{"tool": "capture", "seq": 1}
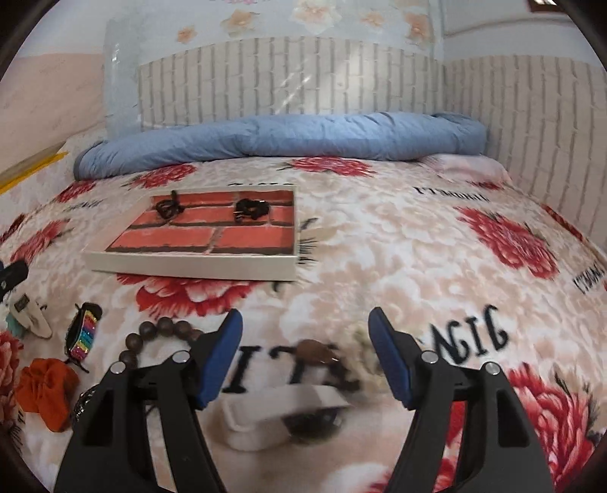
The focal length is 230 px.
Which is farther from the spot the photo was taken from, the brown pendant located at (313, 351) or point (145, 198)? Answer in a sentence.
Point (145, 198) is the farther one.
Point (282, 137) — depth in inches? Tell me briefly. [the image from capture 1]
Approximately 31.0 inches.
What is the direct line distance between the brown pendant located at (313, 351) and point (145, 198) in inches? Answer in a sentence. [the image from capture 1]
It's about 18.3 inches.
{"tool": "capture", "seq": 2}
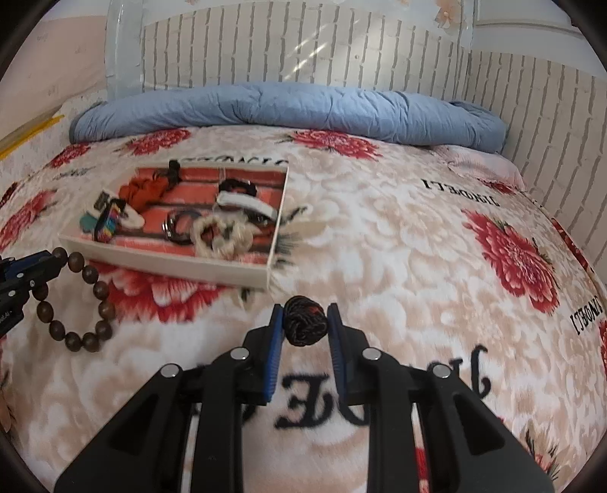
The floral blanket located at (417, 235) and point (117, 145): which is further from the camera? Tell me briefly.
Farther: point (117, 145)
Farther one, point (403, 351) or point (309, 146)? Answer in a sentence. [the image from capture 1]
The farther one is point (309, 146).
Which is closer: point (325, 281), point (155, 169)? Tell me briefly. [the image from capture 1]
Point (325, 281), I think.
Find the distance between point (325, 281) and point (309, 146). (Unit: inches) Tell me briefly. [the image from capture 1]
26.3 inches
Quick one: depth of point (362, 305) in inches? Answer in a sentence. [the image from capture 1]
It's roughly 9.1 inches from the lens.
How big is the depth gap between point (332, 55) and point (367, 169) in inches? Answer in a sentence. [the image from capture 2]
The gap is 14.6 inches.
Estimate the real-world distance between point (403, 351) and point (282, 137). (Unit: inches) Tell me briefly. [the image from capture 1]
About 33.3 inches apart.
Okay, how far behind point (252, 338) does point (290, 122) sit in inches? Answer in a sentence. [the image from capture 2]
Point (290, 122) is 24.4 inches farther back.
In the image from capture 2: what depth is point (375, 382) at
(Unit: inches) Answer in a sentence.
It's 2.5 inches away.
